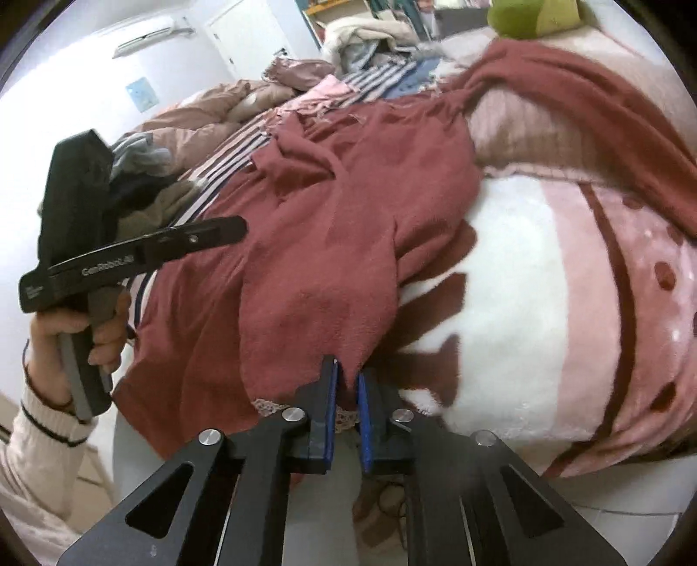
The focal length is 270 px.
(1) whether the point at x=421, y=352 is farther from the viewer than the point at x=280, y=182
A) Yes B) No
Solution: B)
(2) So is the point at x=479, y=279 further from the camera than 24 cm, would you say?
A) No B) Yes
Solution: A)
(3) is the point at x=427, y=211 closer than 40 cm to the camera
A) No B) Yes
Solution: B)
